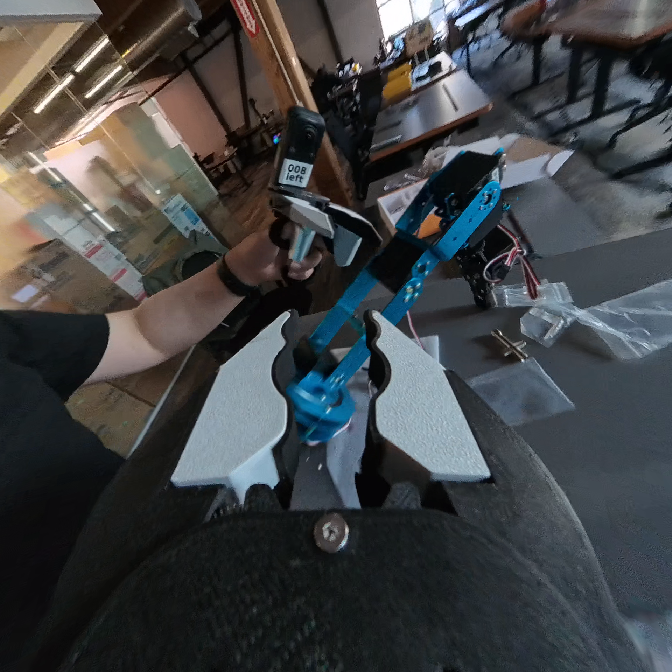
<question>Verify: the spot at pixel <369, 272> has smaller depth from the camera than the spot at pixel <92, 256>. Return a boolean.</question>
<answer>true</answer>
<question>Work out how far the spot at pixel <514, 176> is from the camera's viewpoint. Give it in cm. No need to be exact.</question>
<answer>100 centimeters</answer>
<question>Say whether the spot at pixel <400, 341> sits closer to the lens than the spot at pixel <2, 242> does. Return a boolean.</question>
<answer>true</answer>
